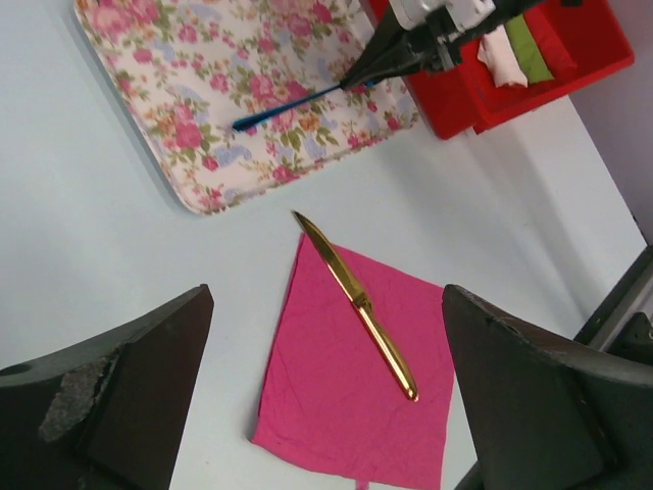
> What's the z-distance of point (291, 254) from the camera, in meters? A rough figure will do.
0.37 meters
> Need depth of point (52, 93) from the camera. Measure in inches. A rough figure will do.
12 inches
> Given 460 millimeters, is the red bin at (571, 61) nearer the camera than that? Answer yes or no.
no
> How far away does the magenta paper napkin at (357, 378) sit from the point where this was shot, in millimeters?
369 millimeters
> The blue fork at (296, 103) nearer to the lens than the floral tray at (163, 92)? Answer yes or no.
no
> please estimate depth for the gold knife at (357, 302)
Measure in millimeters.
385 millimeters
